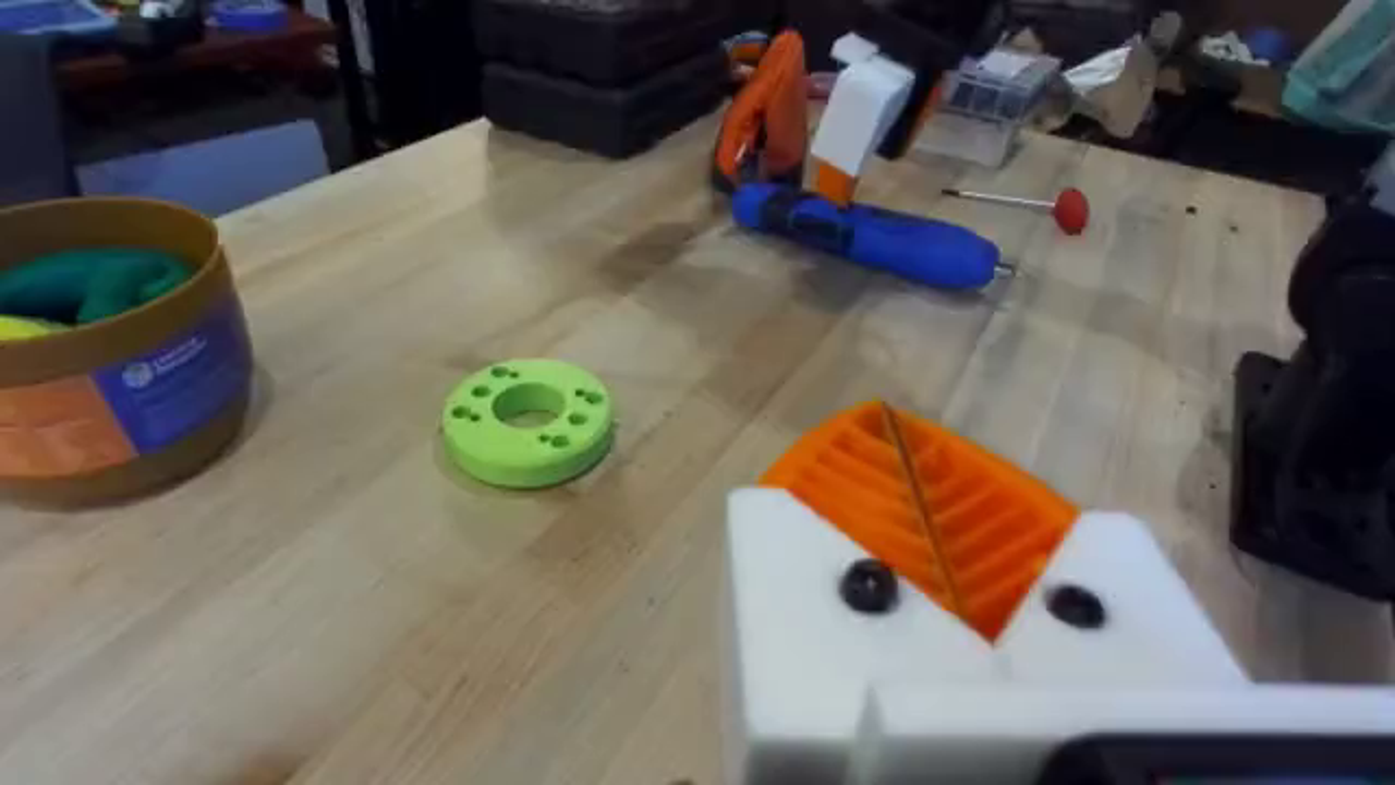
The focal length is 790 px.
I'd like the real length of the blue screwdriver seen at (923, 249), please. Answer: I'd put the blue screwdriver seen at (923, 249) at 21 cm.
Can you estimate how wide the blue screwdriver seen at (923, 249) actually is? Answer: Maybe 4 cm.
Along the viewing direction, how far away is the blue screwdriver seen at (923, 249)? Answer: I'd estimate 56 cm.
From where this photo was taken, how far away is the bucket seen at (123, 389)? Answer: Depth: 34 cm.
